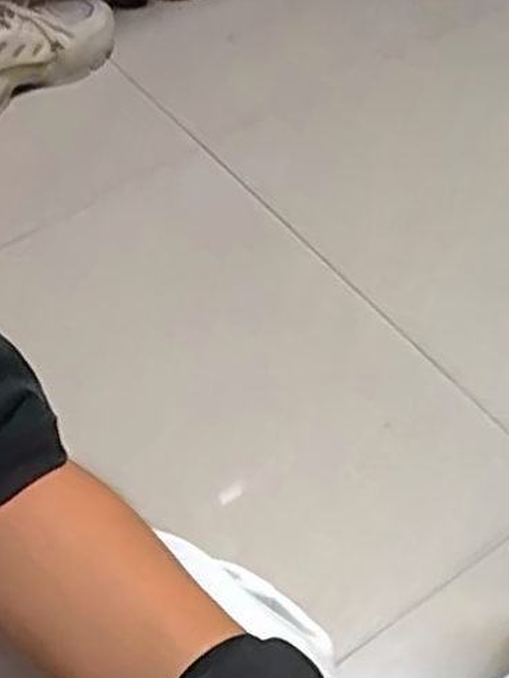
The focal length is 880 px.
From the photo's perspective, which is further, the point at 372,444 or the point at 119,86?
the point at 119,86

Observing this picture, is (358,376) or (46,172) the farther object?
(46,172)

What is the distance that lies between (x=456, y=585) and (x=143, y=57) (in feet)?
2.793

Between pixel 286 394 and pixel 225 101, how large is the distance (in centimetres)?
39.4

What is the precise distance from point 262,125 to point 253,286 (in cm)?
21.5

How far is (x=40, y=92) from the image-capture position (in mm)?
1234

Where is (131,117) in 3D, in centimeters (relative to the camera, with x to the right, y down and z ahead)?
(-16.2, -28.6, 119.4)

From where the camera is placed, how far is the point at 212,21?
1281mm

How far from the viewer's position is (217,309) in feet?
3.718

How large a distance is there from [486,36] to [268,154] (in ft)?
1.469

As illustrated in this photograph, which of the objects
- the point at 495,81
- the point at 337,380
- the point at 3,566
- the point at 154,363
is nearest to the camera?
the point at 3,566

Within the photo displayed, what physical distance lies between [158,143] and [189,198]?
90 mm

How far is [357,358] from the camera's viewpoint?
100.7 cm

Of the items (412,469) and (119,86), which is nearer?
(412,469)

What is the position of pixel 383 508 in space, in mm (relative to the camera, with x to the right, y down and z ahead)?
(150, 196, 1011)

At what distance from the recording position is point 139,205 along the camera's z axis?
3.874 feet

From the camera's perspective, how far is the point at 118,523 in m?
0.320

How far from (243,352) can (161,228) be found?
19.9 cm

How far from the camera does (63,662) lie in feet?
0.953

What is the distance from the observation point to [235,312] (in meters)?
1.119

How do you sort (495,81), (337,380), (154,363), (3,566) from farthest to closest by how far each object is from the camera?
(495,81) > (154,363) > (337,380) > (3,566)

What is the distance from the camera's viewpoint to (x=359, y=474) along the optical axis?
1029 millimetres

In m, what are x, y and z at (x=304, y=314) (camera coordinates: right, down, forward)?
(0.058, -0.027, 1.050)
